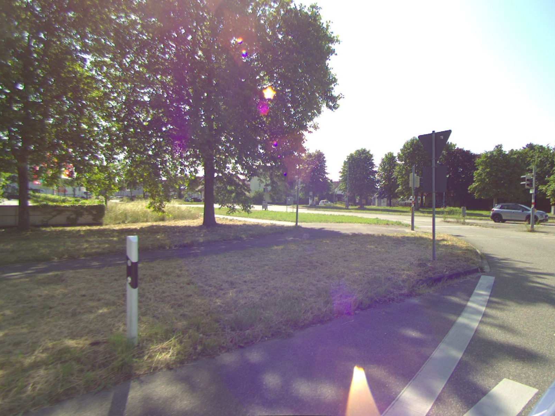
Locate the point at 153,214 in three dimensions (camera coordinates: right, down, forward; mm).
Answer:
(-9427, 497, 26811)

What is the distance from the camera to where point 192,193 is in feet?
73.5

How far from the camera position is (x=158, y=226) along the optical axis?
2104 cm

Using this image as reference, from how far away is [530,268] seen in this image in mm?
7648

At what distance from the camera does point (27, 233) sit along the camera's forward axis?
17250mm

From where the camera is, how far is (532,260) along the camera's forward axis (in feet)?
29.0

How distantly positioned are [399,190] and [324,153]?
1873cm

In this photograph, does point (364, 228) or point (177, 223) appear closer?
point (364, 228)

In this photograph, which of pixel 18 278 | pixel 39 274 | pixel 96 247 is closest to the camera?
pixel 18 278

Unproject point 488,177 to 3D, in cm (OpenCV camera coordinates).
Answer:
(3045, -424, 4813)

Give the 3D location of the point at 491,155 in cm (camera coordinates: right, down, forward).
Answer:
(3103, -733, 4834)

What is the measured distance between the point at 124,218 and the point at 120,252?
1547 cm

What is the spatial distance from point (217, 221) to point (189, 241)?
1176 cm

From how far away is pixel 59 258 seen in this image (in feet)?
31.5

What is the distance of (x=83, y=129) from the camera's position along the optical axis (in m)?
19.4

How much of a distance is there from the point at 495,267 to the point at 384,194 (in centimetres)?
6548

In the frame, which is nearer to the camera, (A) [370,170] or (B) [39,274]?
(B) [39,274]

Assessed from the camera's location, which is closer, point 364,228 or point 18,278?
point 18,278

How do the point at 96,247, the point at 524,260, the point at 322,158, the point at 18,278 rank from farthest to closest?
the point at 322,158 → the point at 96,247 → the point at 524,260 → the point at 18,278

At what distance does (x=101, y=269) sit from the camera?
7477 mm

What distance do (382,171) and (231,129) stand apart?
62.0 metres

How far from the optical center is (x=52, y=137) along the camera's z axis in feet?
55.1

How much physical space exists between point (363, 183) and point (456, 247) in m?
51.2
